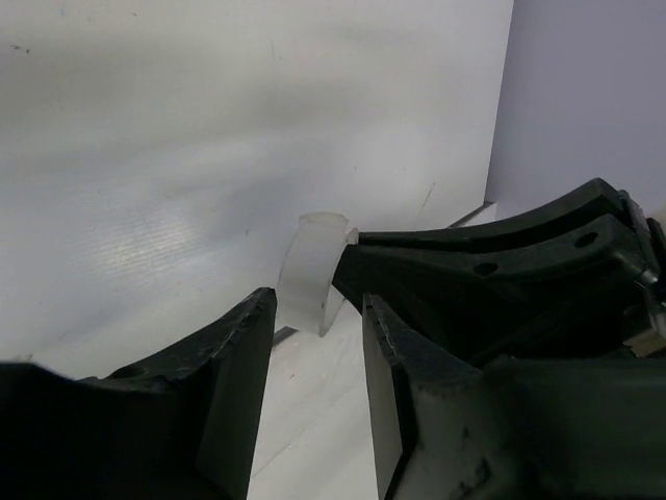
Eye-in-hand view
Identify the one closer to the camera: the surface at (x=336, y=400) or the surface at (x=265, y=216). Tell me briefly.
The surface at (x=265, y=216) is nearer.
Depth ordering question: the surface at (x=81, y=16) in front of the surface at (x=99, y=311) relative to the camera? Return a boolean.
true
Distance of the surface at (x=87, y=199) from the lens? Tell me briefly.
It's about 23.0 cm away.
